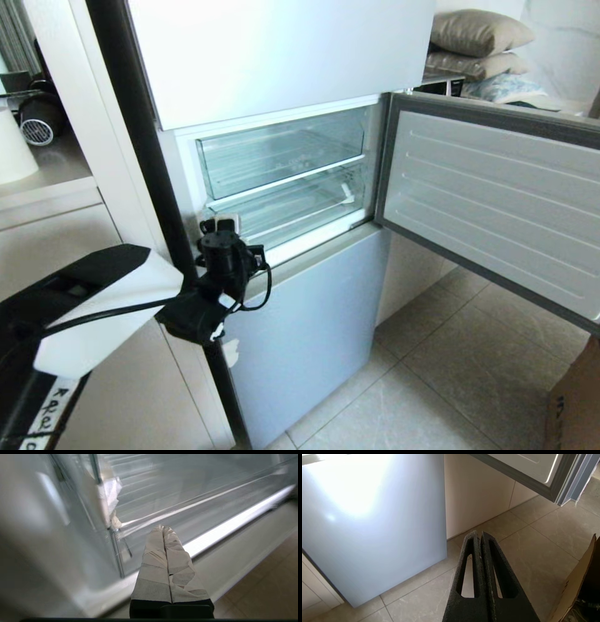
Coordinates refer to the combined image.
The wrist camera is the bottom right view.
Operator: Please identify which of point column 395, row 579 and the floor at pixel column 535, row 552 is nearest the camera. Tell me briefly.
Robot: Point column 395, row 579, by the look of it.
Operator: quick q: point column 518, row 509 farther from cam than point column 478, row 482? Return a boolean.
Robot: True
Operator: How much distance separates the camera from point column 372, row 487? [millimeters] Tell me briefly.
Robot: About 749 mm from the camera.
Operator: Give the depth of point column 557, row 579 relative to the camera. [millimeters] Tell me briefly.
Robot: Roughly 1210 mm from the viewpoint.
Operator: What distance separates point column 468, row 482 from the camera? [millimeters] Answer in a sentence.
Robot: The depth is 1131 mm.
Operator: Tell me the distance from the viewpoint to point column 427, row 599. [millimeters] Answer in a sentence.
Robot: The camera is 1130 mm from point column 427, row 599.
